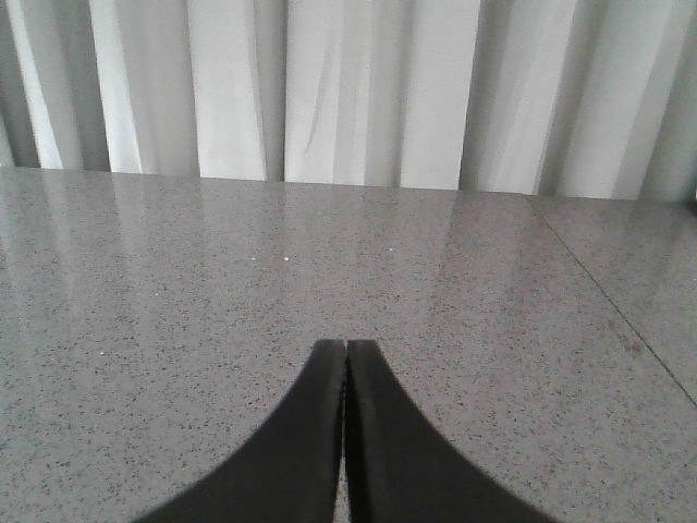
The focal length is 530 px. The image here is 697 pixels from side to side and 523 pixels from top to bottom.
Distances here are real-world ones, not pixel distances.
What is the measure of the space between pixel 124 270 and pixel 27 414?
0.668 ft

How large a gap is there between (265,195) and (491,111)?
357 mm

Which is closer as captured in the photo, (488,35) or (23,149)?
(488,35)

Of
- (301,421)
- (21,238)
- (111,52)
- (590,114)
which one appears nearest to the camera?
(301,421)

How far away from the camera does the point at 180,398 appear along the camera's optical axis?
0.42 meters

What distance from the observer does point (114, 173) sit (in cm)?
80.7

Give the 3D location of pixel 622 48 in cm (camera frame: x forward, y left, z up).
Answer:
(74.0, -38.0, 27.4)

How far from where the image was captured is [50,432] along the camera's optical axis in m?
0.38

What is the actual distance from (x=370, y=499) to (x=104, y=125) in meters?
0.87

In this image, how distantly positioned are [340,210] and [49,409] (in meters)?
0.44

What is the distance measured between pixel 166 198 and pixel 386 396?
70.5 centimetres

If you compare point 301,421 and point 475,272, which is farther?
point 475,272

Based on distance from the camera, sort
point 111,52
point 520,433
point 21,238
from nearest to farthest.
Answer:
point 520,433 → point 21,238 → point 111,52

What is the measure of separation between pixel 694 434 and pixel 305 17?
62.7 centimetres

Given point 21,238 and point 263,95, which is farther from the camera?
point 263,95

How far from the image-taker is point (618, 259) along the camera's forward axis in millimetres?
675

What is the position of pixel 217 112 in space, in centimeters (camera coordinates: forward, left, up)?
(78.4, 18.6, 19.8)

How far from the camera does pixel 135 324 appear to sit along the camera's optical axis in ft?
1.62

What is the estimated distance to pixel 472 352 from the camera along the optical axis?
1.608 feet

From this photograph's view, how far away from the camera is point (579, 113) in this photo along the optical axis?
2.653ft

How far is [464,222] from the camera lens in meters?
0.74

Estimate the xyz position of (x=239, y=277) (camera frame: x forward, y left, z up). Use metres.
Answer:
(0.578, 0.114, -0.031)

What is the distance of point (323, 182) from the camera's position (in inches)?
32.82
